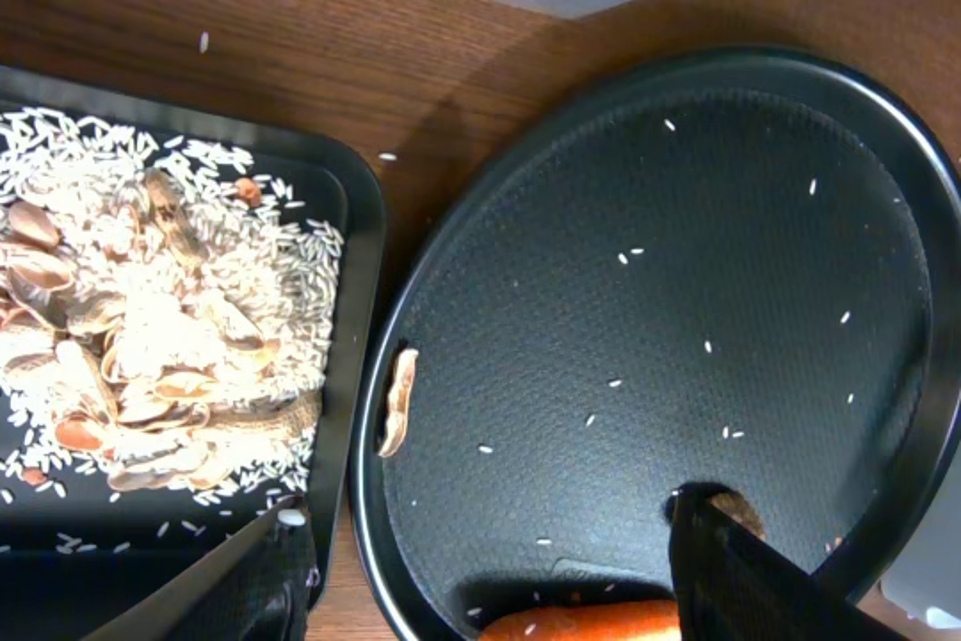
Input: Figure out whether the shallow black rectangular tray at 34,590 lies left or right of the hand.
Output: left
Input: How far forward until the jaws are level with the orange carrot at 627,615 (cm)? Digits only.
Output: 14
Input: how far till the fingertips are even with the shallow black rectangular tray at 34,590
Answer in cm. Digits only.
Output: 8
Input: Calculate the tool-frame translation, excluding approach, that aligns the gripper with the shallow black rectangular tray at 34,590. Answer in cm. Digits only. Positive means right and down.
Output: [-17, 11]
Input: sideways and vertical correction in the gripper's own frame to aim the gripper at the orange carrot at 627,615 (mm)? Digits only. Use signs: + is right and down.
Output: [71, 205]
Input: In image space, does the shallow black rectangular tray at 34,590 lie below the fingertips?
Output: yes
